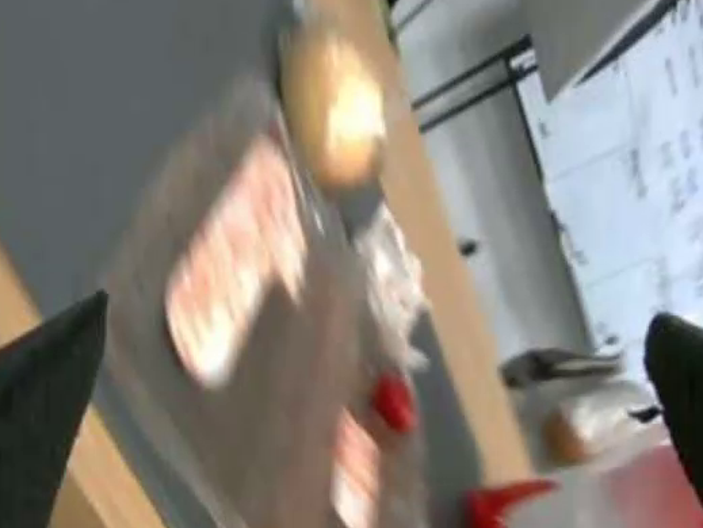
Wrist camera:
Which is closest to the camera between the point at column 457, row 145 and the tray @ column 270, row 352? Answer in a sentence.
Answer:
From the camera's viewpoint, the closer of the point at column 457, row 145 and the tray @ column 270, row 352 is the tray @ column 270, row 352.
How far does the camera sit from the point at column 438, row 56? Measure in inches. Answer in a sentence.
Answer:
The depth of the point at column 438, row 56 is 115.8 in.
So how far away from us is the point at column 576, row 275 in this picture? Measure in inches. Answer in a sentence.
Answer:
Seen from the camera, the point at column 576, row 275 lies at a depth of 121.9 in.
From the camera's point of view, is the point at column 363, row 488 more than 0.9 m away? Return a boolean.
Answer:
false
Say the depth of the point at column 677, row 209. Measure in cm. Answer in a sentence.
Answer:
From the viewpoint of this photo, the point at column 677, row 209 is 286.4 cm away.
